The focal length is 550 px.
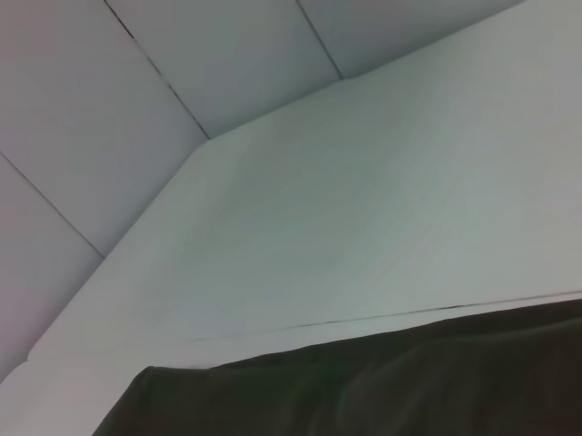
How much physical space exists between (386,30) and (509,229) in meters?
0.563

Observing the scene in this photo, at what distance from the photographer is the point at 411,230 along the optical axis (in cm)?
52.0

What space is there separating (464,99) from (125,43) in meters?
0.743

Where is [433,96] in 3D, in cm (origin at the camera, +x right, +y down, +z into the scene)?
(18.0, -16.3, 72.6)

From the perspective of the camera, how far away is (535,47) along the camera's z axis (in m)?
0.666

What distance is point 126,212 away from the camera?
108.5 cm

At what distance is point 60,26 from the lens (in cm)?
102.2

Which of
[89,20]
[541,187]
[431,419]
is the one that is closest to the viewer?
[431,419]

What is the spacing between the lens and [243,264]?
26.26 inches

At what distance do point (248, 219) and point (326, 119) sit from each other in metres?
0.237

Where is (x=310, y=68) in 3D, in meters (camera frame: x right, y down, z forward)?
(0.026, -0.280, 1.016)

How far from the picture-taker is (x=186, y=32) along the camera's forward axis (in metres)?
1.073

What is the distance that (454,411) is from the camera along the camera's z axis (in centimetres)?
34.2

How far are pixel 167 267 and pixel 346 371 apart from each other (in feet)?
1.472

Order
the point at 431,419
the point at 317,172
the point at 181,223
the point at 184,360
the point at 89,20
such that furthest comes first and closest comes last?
the point at 89,20
the point at 181,223
the point at 317,172
the point at 184,360
the point at 431,419

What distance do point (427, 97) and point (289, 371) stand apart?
0.436 metres

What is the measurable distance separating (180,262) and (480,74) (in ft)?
1.563

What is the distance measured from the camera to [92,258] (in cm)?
101.6

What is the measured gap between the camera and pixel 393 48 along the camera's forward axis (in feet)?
3.029

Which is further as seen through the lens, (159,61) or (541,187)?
(159,61)

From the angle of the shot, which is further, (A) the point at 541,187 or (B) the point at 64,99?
(B) the point at 64,99

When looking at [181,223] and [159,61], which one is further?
[159,61]

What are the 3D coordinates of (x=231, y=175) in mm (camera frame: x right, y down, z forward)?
(-113, -79, 958)
